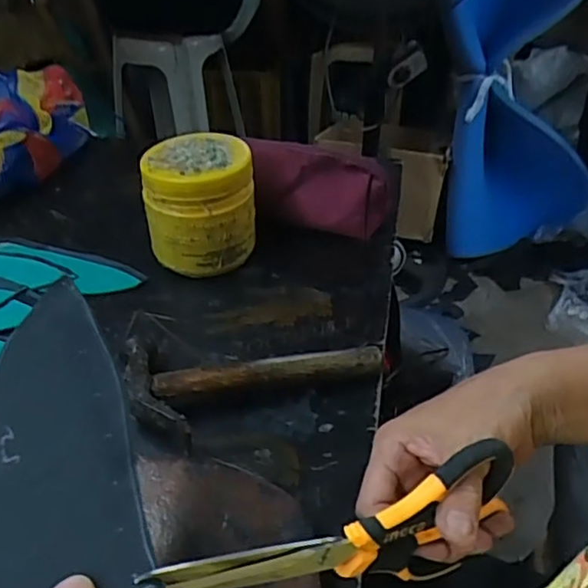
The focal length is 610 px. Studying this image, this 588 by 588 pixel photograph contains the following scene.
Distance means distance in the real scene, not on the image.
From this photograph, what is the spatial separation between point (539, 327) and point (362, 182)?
114.2cm

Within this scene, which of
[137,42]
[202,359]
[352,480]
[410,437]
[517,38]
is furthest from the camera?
[137,42]

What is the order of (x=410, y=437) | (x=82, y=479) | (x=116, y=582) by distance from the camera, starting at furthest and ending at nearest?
(x=410, y=437) → (x=82, y=479) → (x=116, y=582)

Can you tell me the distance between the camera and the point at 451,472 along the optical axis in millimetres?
284

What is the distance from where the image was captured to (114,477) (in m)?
0.252

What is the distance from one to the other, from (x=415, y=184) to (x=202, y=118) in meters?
0.831

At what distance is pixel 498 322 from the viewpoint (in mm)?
1577

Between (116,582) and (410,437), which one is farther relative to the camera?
(410,437)

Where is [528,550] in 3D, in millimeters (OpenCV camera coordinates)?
(251, 275, 647)

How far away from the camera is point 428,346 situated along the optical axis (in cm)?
119.5

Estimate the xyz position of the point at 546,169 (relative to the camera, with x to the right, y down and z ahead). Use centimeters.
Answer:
(65.6, -32.0, 168.4)

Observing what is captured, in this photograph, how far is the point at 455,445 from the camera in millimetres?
307

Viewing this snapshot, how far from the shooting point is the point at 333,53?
1.848 metres

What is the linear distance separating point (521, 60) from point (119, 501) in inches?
66.80

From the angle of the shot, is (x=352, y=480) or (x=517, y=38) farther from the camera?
(x=517, y=38)

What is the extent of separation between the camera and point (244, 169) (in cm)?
51.6

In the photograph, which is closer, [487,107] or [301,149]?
[301,149]

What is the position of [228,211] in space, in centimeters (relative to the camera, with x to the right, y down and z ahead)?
(-5.6, -6.8, 51.9)

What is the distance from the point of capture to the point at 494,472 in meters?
0.304

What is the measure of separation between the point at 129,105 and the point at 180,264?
1.834 metres

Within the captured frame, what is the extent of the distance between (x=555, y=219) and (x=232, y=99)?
49.08 inches

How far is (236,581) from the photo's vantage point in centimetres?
24.6

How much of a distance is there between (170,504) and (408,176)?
4.299ft
